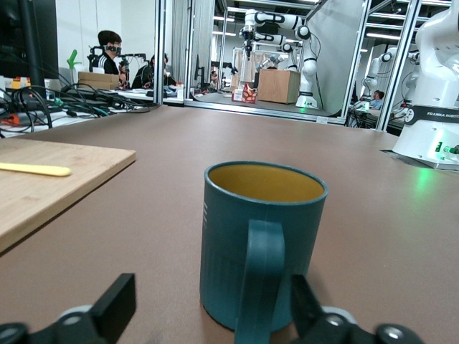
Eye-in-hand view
[request] Towing the handle at (259, 279) and the fork at (32, 168) away from the lens together, is the fork at (32, 168) the trailing one?
[reply] no
[request] Sweeping your eyes across this photo in one direction, from which side, right or left, should you start so that the fork at (32, 168) is seen before the cup at (262, 236)?
[reply] left
[request] Does dragging the board at (42, 186) rightward take it away from the middle of the image?
[reply] no
[request] Which direction, right or left, do you sweep the fork at (32, 168) to get it closer to the gripper, as the camera sees it?
[reply] right
